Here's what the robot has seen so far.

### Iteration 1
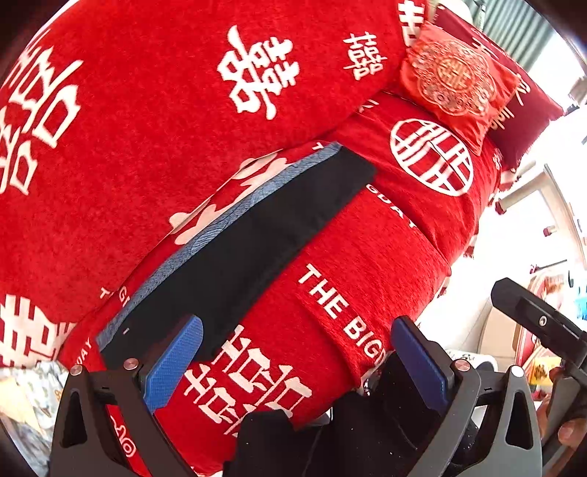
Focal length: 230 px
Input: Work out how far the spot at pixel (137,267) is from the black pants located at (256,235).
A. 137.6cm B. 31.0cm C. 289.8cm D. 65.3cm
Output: B

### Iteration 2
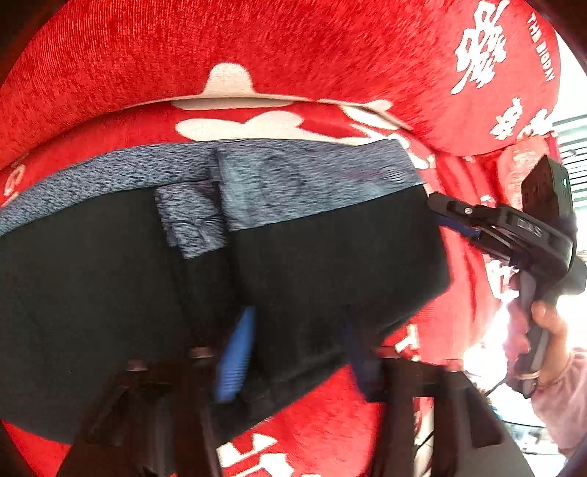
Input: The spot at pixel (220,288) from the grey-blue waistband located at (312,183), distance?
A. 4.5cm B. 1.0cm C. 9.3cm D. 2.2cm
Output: C
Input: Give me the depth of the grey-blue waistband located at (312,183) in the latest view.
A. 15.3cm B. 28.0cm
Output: A

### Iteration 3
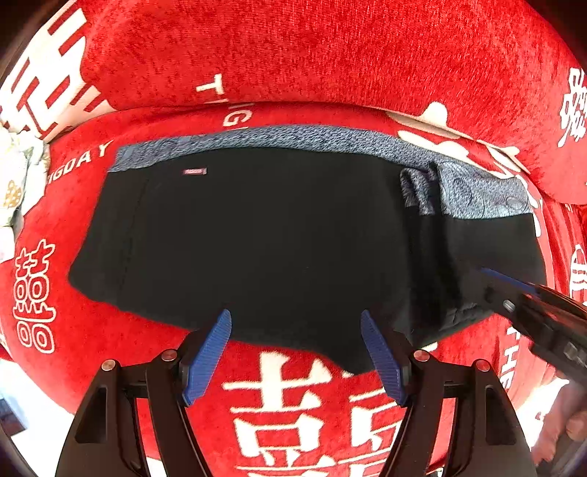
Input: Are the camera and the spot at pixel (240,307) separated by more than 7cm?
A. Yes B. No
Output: A

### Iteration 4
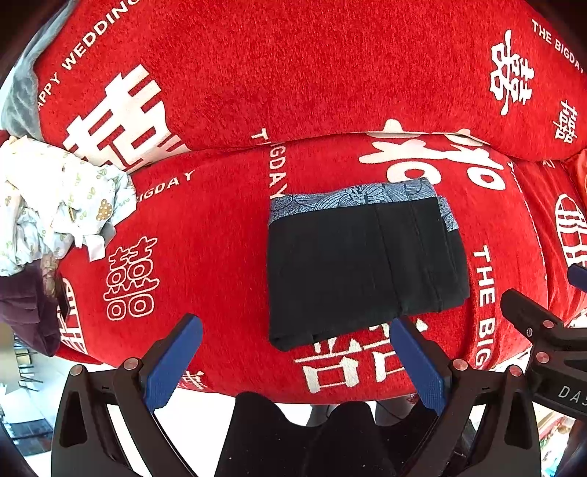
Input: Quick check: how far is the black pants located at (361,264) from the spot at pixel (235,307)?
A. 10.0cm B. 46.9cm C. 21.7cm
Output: C
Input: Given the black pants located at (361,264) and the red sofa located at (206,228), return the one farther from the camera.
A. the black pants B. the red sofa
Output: B
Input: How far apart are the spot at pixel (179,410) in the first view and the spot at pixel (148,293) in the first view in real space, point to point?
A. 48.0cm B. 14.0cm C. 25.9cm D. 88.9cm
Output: C
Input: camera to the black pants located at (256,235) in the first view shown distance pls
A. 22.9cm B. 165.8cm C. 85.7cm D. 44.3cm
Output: D
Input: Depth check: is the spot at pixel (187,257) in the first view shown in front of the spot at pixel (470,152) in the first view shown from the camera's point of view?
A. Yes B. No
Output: A
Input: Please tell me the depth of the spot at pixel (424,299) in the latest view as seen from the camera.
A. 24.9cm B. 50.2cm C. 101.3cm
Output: A
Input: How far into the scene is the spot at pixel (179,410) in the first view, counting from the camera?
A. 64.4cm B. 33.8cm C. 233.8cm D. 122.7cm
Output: B
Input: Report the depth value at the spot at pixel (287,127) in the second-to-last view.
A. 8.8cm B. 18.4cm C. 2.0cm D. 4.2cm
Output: B
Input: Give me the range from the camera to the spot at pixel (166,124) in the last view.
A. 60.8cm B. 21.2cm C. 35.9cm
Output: C
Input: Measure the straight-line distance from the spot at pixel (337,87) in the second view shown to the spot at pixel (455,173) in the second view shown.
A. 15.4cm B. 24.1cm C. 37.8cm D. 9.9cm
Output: C
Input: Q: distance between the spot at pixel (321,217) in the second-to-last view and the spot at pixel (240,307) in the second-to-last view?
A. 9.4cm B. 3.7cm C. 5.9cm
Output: A
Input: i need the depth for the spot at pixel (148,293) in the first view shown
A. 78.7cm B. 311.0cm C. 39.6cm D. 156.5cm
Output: C
